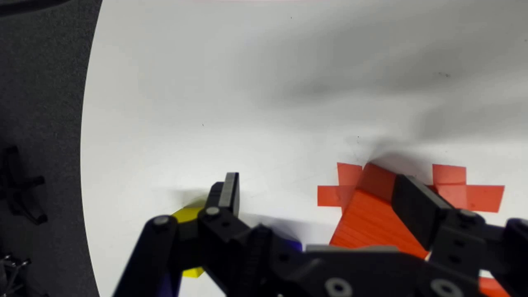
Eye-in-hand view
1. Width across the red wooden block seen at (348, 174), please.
That'd be about 0.7 inches.
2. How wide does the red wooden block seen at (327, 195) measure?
Around 0.7 inches across.
